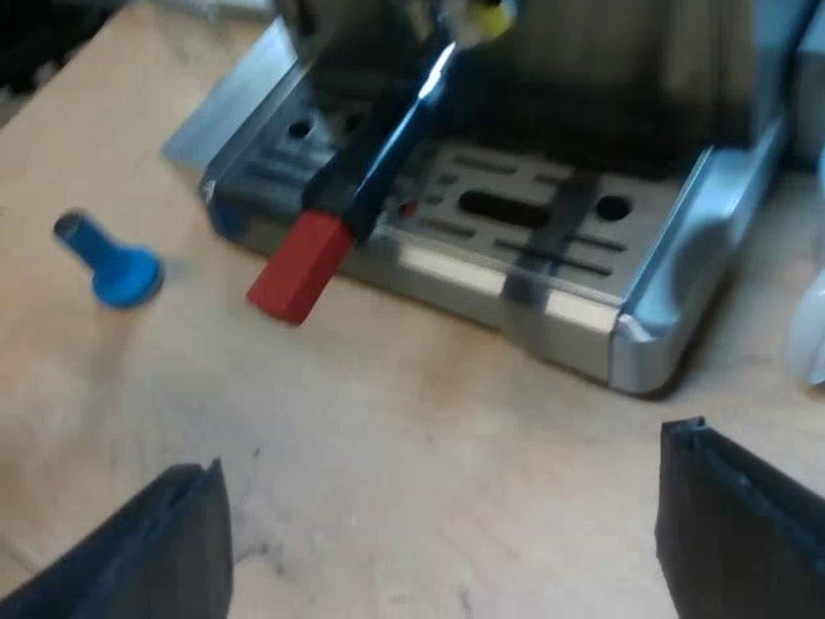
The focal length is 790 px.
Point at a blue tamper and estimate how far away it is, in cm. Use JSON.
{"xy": [112, 266], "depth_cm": 53.8}
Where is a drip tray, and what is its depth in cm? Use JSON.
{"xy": [517, 245], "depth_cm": 40.9}
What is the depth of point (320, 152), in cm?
49.9
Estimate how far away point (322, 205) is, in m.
0.320
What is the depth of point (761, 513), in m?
0.082
